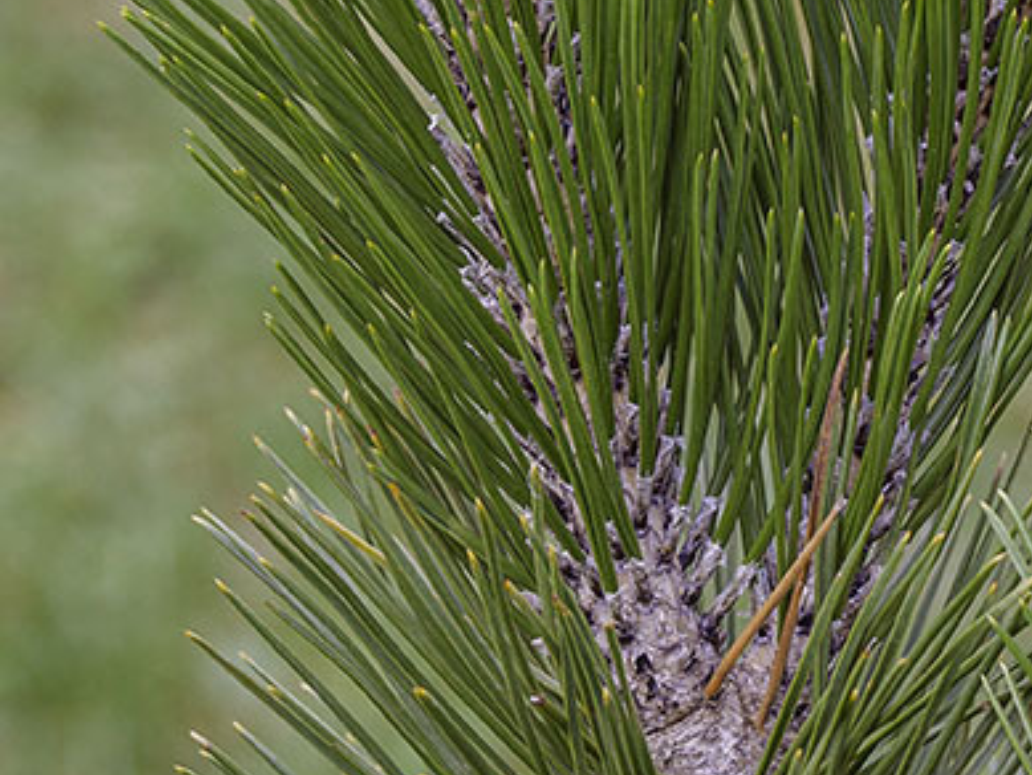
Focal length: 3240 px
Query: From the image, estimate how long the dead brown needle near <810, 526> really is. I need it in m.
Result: It's about 0.063 metres long.
